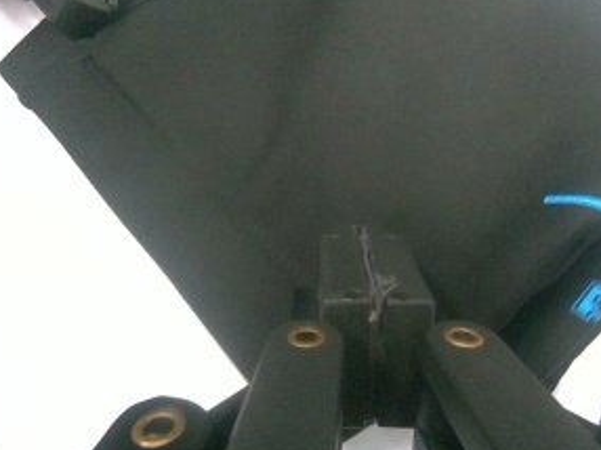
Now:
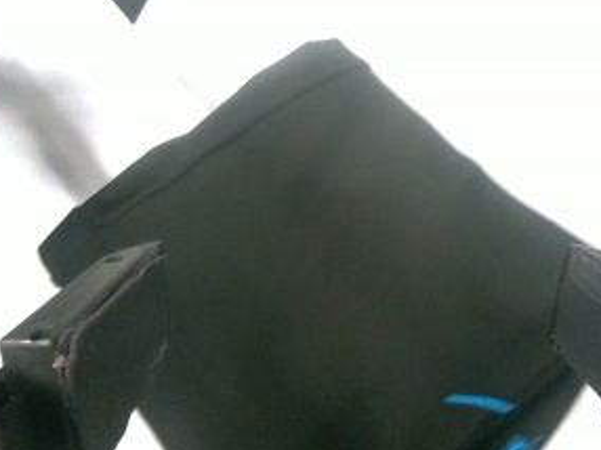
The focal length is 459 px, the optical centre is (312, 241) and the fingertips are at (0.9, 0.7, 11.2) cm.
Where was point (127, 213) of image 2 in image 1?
[122, 18]
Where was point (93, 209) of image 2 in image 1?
[76, 17]
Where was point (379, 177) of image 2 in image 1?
out of view
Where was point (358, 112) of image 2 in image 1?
out of view
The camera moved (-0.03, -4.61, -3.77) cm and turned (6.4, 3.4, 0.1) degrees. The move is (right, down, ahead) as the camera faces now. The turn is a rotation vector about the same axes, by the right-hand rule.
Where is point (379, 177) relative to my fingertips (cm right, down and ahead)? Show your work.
Same point in image 1: out of view, so can't triangulate
Depth ~ 22.3 cm
Right of the camera = (x - centre x) * depth / focal length = (379 - 312) * 22.3 / 459 = 3.3 cm
Down from the camera = (y - centre y) * depth / focal length = (177 - 241) * 22.3 / 459 = -3.1 cm
From the fingertips = (right, down, depth) - fingertips = (3.3, -3.1, 22.3) - (0.9, 0.7, 11.2) = (2.4, -3.8, 11.1) cm
Between the fingers? no
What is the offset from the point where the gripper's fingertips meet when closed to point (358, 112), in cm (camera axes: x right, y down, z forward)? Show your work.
Same point in image 1: out of view, so can't triangulate
Depth ~ 24.1 cm
Right of the camera = (x - centre x) * depth / focal length = (358 - 312) * 24.1 / 459 = 2.4 cm
Down from the camera = (y - centre y) * depth / focal length = (112 - 241) * 24.1 / 459 = -6.8 cm
From the fingertips = (right, down, depth) - fingertips = (2.4, -6.8, 24.1) - (0.9, 0.7, 11.2) = (1.5, -7.5, 12.9) cm
Between the fingers? no
